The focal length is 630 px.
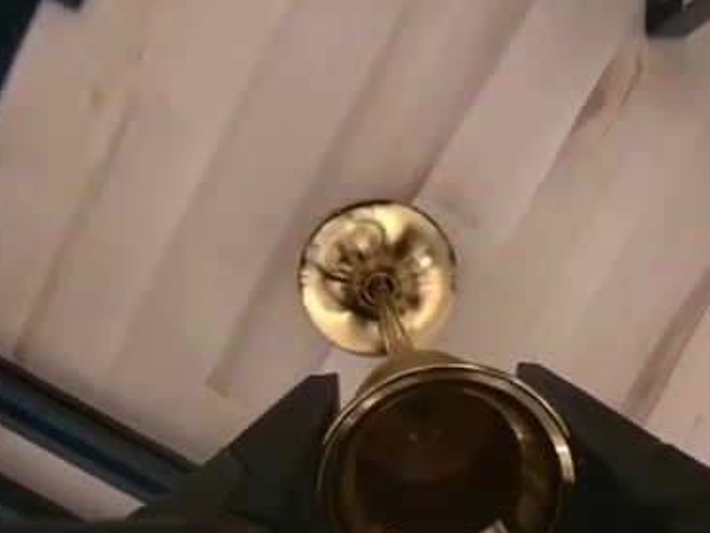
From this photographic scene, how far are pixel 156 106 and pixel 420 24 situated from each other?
0.13 m

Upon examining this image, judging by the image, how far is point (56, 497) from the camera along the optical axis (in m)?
0.30

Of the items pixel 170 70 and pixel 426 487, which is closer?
pixel 426 487

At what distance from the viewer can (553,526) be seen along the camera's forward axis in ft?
0.27

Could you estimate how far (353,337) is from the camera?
260 mm

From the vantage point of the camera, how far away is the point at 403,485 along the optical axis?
0.295ft

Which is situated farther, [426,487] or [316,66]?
[316,66]

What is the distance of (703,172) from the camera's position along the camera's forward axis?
10.76 inches

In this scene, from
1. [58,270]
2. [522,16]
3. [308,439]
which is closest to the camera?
[308,439]

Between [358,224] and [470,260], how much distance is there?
0.06 meters

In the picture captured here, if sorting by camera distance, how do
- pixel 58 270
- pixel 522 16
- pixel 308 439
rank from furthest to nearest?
1. pixel 58 270
2. pixel 522 16
3. pixel 308 439

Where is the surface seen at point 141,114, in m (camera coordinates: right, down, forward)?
(-0.099, -0.070, 0.292)

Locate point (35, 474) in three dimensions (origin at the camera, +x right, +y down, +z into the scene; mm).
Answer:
(-156, 102, 302)

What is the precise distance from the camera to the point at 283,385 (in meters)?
0.30

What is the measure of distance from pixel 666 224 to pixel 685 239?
0.037 feet

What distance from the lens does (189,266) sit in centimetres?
29.5

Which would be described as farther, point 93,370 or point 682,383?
point 93,370

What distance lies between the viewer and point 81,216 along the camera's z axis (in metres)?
0.30

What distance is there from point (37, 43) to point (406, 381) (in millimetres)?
287

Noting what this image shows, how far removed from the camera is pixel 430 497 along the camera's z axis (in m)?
0.09

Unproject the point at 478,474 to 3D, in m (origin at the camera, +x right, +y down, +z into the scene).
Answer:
(0.018, 0.030, 0.090)

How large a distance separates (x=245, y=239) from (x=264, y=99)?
65 mm
